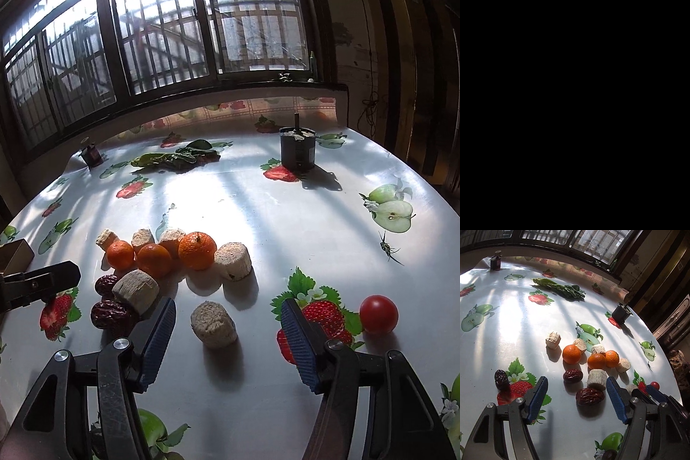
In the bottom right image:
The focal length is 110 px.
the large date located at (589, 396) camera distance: 0.13 m
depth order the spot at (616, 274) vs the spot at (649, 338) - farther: the spot at (616, 274)
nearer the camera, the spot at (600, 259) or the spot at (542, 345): the spot at (542, 345)
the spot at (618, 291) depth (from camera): 0.56 m
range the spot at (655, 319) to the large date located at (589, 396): 1.63 m
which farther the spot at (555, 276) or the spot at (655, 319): the spot at (655, 319)
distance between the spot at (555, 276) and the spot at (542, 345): 0.42 m
